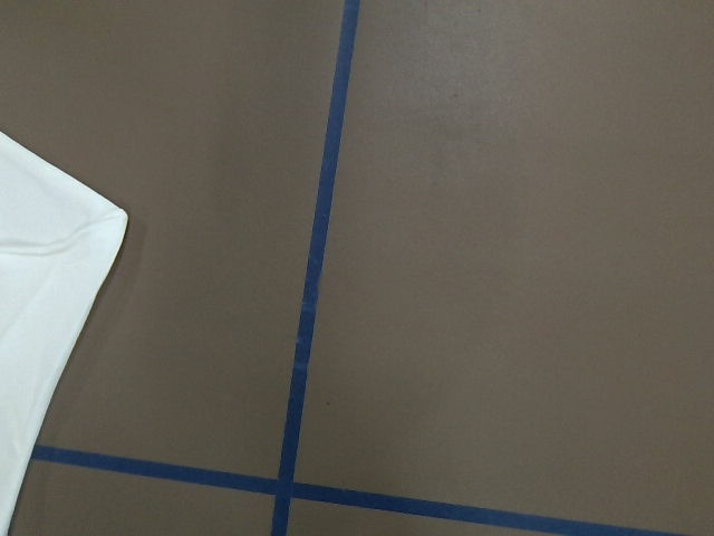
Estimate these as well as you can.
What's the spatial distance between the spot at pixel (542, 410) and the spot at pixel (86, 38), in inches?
Roughly 15.3 in
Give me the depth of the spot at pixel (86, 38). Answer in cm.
Roughly 34.9 cm
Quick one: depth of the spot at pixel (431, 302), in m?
Roughly 0.332 m
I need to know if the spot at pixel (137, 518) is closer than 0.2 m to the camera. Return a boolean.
False
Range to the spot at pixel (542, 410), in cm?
Roughly 32.6 cm
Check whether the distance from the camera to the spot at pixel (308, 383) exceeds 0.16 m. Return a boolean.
True
